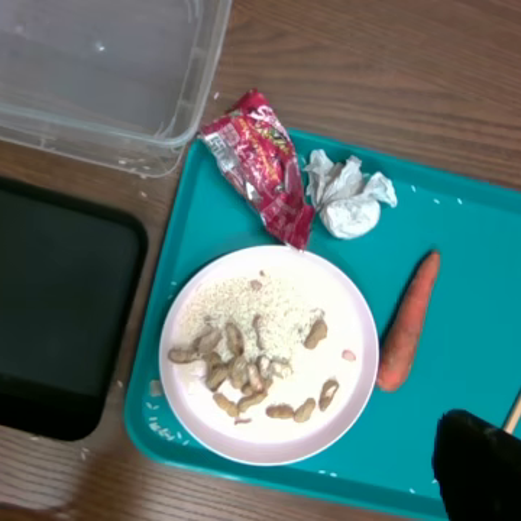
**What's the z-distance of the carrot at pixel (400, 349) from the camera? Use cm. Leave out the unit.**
39.7

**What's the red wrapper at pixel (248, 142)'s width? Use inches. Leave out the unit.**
2.2

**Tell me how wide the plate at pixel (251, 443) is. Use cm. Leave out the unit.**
18.6

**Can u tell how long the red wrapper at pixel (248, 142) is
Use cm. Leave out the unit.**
12.1

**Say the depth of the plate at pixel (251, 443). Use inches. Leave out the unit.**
15.9

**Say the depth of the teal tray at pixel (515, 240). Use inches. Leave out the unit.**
17.0

